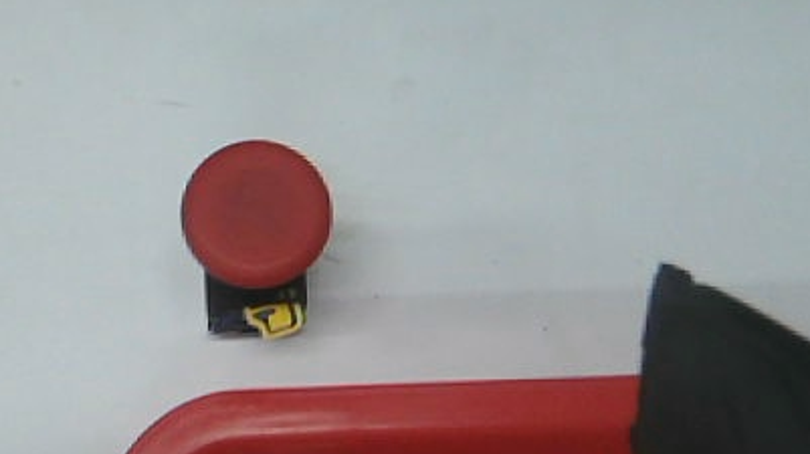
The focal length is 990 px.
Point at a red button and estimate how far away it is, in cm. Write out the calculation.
Location: (255, 208)
Edge pixels: (182, 214), (330, 214)
Apparent size = 330 − 182 = 148 px
Real size ≈ 3.7 cm
Distance from the camera = focal length × real size / apparent size = 990 × 3.7 / 148 = 24.8 cm
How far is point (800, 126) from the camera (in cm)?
35.1
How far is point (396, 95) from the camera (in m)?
0.349
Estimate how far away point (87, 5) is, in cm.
35.9
